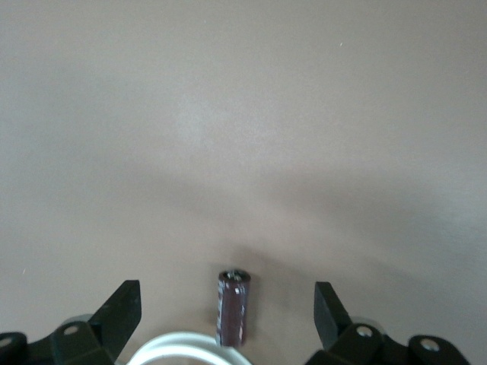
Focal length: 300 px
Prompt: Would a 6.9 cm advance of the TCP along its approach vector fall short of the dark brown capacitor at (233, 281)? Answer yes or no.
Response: yes

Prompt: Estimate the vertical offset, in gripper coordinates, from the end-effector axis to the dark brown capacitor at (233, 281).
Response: down: 3.0 cm

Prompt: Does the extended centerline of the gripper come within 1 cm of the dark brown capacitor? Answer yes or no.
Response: no

